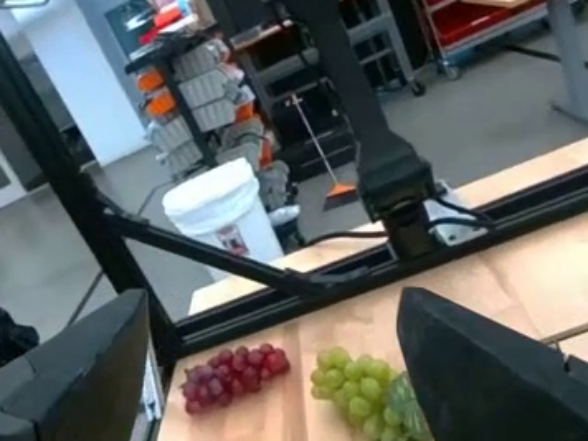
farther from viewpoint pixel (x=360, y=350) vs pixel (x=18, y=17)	pixel (x=18, y=17)
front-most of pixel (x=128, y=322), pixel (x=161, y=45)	pixel (x=128, y=322)
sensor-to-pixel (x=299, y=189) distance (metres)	3.6
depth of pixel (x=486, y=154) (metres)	3.0
